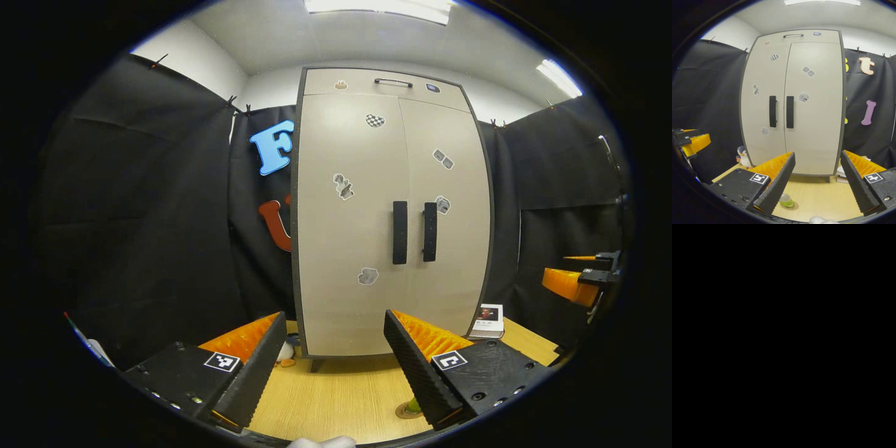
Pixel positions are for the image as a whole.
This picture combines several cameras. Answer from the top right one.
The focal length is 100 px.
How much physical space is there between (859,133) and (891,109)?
1.557 ft

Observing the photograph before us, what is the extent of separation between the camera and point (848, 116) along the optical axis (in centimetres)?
78.7

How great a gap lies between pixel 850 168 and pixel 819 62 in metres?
0.432

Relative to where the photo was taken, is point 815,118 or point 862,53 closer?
point 815,118

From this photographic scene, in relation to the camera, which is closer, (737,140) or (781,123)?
(781,123)

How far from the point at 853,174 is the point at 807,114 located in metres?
0.336

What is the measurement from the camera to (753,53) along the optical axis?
0.462 meters

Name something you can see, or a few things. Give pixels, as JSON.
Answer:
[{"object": "small green bottle", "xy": [786, 200]}]

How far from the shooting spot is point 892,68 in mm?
472

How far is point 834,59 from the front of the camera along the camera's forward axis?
337mm

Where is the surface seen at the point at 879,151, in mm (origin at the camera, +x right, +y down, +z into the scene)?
(1016, 522, 640)

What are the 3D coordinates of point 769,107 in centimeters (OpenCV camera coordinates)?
(-6.4, -2.0, 42.9)

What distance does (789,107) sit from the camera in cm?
39.2

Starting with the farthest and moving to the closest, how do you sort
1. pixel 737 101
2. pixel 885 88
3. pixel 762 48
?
pixel 737 101
pixel 885 88
pixel 762 48

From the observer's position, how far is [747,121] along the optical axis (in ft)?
1.619

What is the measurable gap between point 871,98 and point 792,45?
892 mm

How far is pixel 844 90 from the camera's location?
340 millimetres

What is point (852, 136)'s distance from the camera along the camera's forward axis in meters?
0.793
